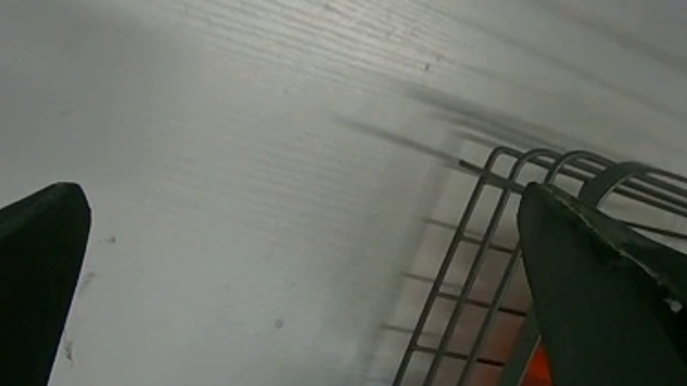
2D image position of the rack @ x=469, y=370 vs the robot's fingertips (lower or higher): Lower.
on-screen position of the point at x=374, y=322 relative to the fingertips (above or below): Below.
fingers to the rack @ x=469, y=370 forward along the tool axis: 32 mm.
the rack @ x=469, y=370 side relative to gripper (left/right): Right.
